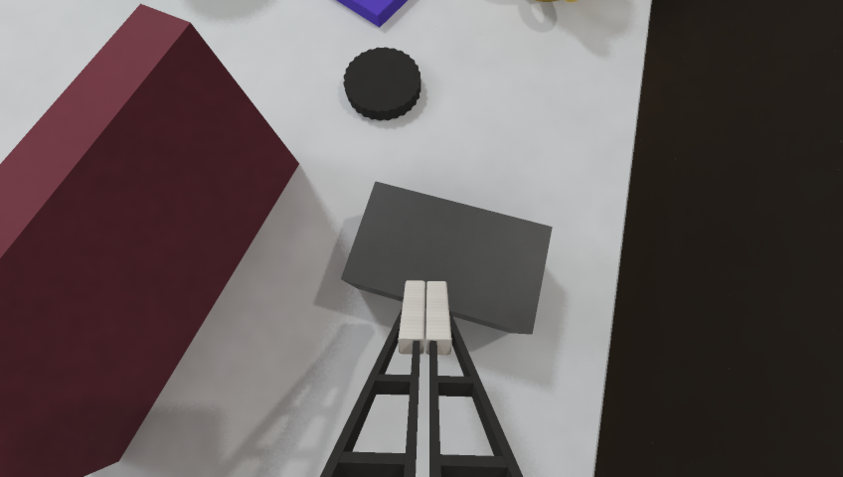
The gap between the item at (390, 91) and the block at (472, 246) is 7.3 cm.
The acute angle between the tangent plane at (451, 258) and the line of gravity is 90 degrees.
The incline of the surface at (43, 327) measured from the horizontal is 90 degrees.
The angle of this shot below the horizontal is 74 degrees.
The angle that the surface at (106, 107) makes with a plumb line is 90 degrees.
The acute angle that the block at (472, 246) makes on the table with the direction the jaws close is 15 degrees.
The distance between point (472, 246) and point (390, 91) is 14.4 cm.
